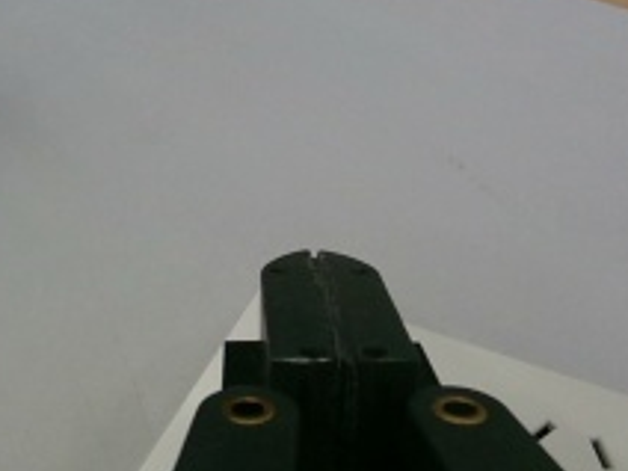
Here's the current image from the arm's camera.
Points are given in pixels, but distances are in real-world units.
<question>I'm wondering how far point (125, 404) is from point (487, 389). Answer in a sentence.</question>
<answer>That's roughly 4.2 inches.</answer>
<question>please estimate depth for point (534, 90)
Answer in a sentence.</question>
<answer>It's roughly 12.5 inches from the lens.</answer>
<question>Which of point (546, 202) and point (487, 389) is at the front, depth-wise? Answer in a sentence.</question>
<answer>Point (487, 389) is nearer.</answer>
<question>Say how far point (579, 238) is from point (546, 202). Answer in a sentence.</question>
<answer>The distance is about 0.8 inches.</answer>
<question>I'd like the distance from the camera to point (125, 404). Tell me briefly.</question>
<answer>About 7.6 inches.</answer>
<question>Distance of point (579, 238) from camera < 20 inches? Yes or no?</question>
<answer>Yes</answer>
